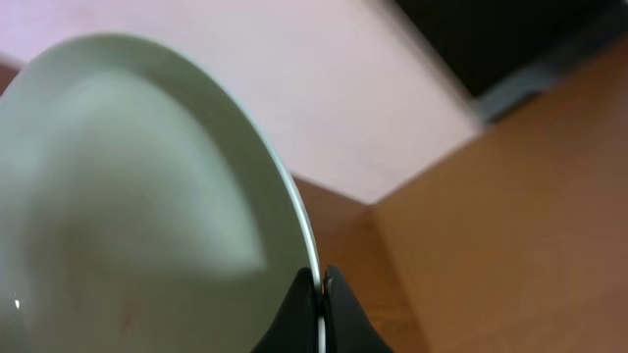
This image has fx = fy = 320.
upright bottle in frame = no
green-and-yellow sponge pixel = no green-and-yellow sponge in this image
